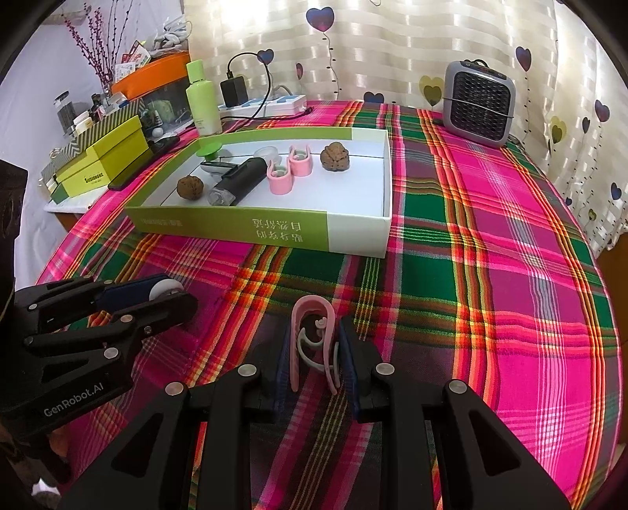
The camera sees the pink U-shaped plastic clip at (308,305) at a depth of 122 mm.
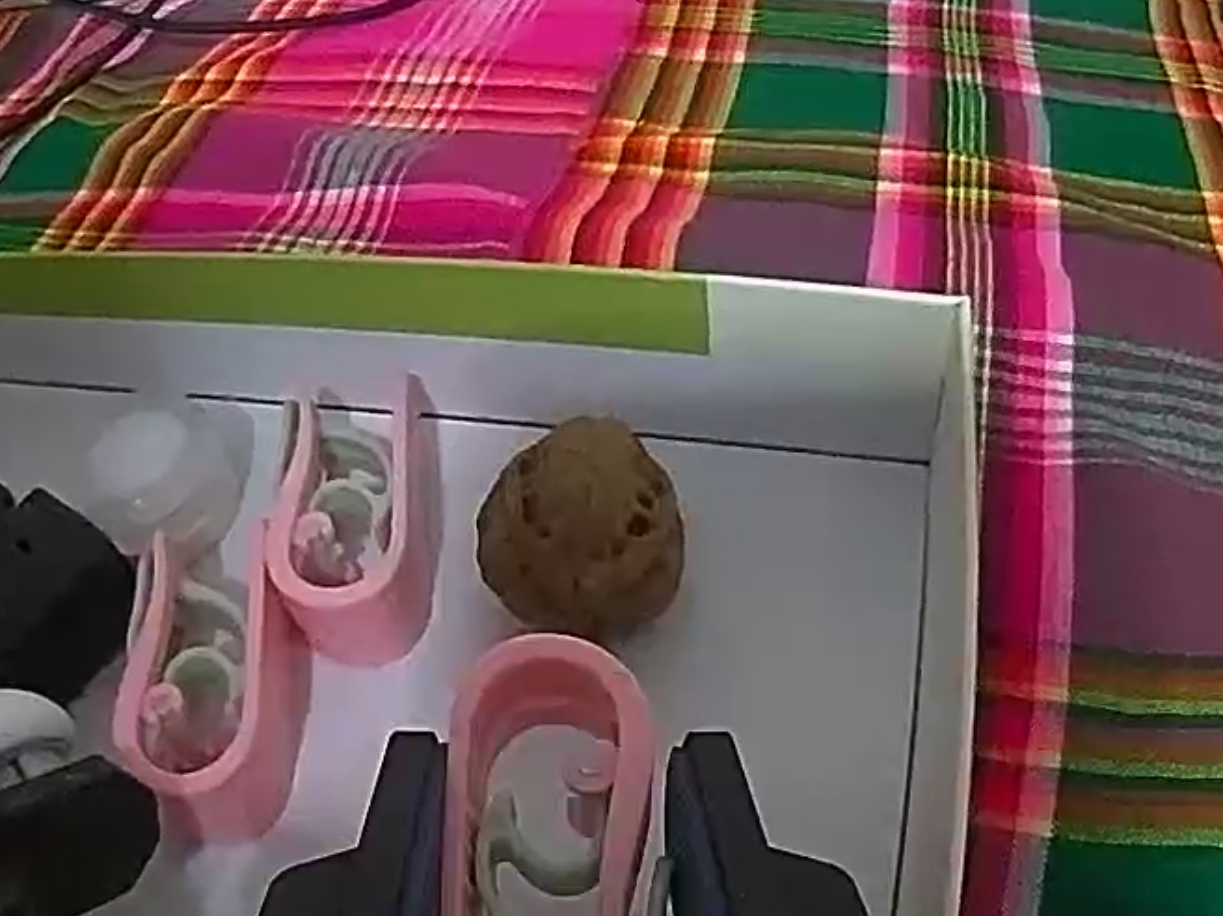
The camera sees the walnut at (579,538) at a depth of 149 mm.
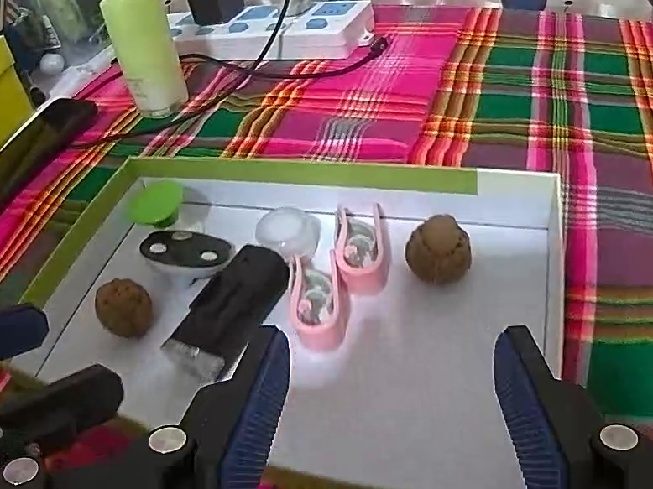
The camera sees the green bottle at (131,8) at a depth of 327 mm.
